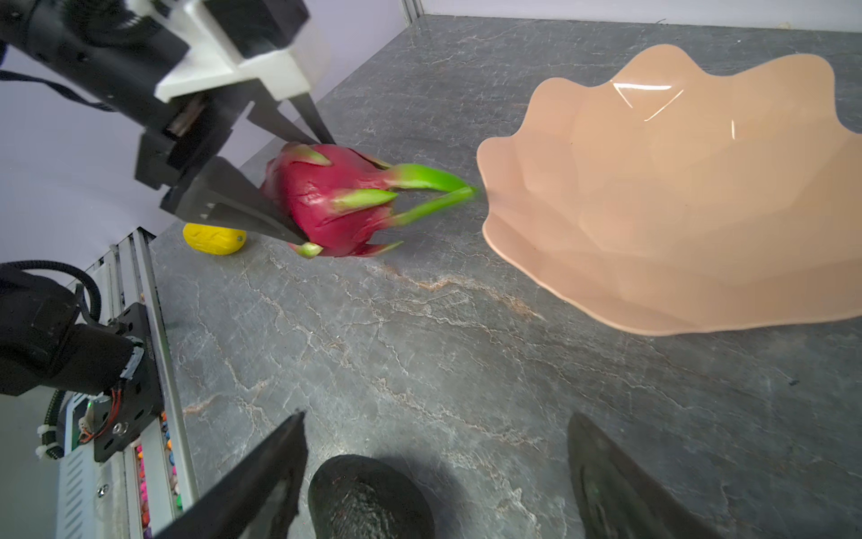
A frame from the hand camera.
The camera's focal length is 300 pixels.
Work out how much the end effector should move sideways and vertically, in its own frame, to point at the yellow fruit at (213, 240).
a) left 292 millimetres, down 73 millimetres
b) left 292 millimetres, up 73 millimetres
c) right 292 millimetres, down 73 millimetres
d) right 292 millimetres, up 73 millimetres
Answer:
a)
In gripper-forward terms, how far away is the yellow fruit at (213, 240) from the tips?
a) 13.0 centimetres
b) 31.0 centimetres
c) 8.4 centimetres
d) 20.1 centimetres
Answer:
b)
